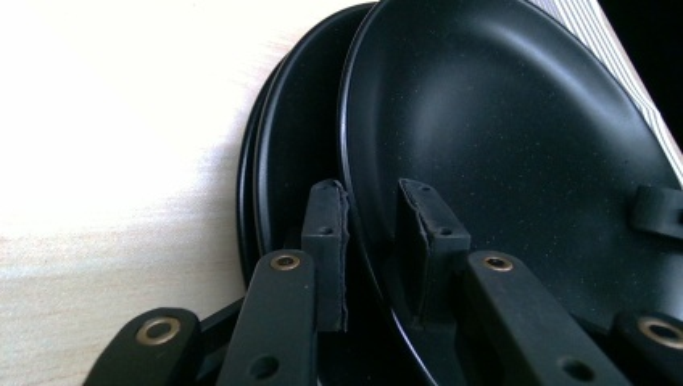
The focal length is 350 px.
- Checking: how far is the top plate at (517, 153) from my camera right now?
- It's 0.183 meters away.
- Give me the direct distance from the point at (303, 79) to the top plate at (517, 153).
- About 0.126 meters apart.
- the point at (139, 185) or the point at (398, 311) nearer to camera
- Going with the point at (398, 311).
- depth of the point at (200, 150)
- The depth is 0.129 meters.
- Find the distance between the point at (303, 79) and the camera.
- 0.117 meters or so.
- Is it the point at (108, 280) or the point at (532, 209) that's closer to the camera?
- Looks like the point at (108, 280).
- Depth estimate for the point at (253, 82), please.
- Approximately 0.152 meters.
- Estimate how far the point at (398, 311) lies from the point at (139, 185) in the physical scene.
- They're about 0.091 meters apart.
